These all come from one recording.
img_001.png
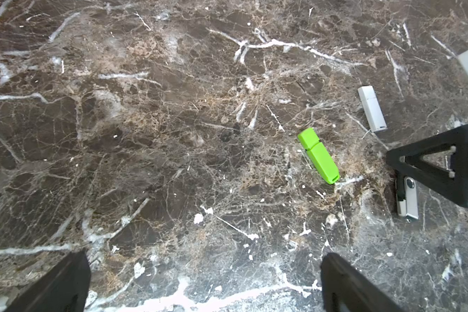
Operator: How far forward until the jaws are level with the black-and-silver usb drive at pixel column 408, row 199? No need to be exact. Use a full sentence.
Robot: Measured along the approach axis, the fingertips are short of the black-and-silver usb drive at pixel column 408, row 199 by 15cm.
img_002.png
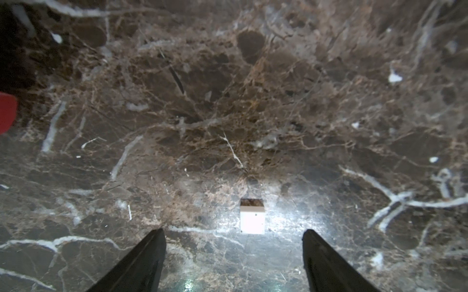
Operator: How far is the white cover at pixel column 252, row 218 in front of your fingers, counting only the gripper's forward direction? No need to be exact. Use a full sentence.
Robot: Along the gripper's pointing direction, the white cover at pixel column 252, row 218 lies ahead of the fingertips by 2cm.
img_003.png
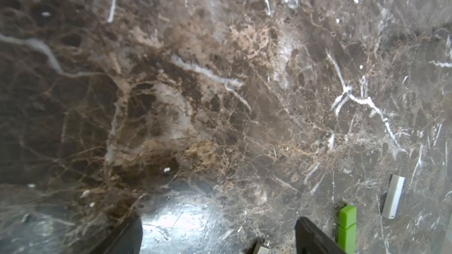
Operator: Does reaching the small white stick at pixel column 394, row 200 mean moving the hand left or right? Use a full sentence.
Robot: Relative to my fingers, the small white stick at pixel column 394, row 200 is on my right.
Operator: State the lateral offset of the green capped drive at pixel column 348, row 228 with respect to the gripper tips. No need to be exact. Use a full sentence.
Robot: Seen from the wrist camera, the green capped drive at pixel column 348, row 228 is offset from the fingertips by 14cm right.
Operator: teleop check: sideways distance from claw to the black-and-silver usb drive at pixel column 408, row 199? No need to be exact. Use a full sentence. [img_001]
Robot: Lining my fingers up with the black-and-silver usb drive at pixel column 408, row 199 takes a sideways move of 24cm right.
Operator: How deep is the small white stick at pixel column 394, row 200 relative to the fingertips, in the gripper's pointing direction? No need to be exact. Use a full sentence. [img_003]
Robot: Depth-wise, along the approach, the small white stick at pixel column 394, row 200 lies in front of the fingers by 10cm.
